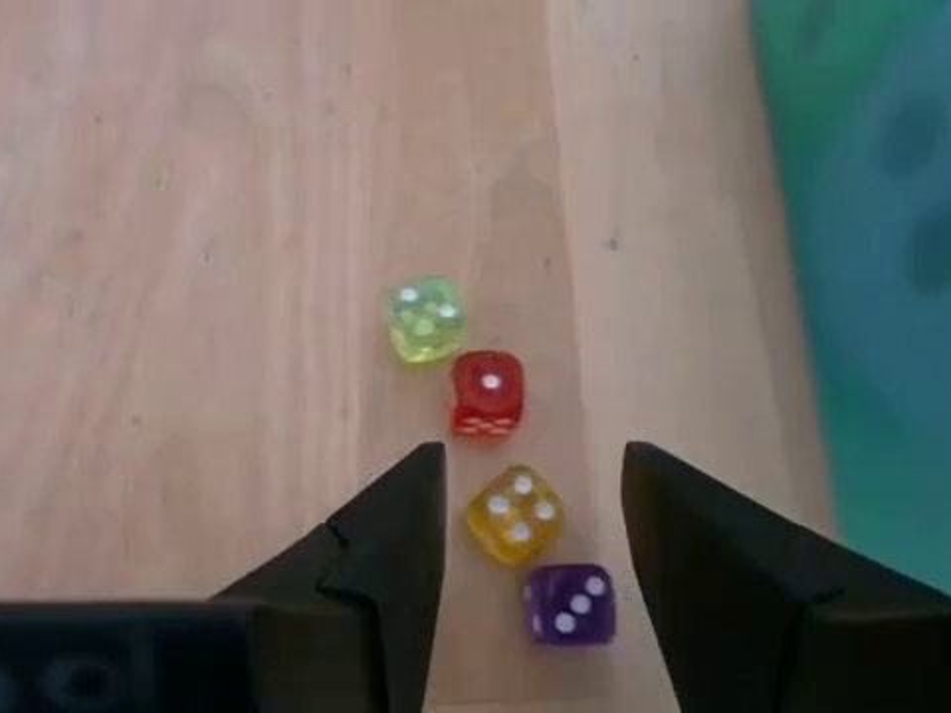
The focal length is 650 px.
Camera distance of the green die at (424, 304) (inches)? 5.1 inches
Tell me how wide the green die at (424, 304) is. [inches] 0.6 inches
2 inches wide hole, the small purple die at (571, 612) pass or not yes
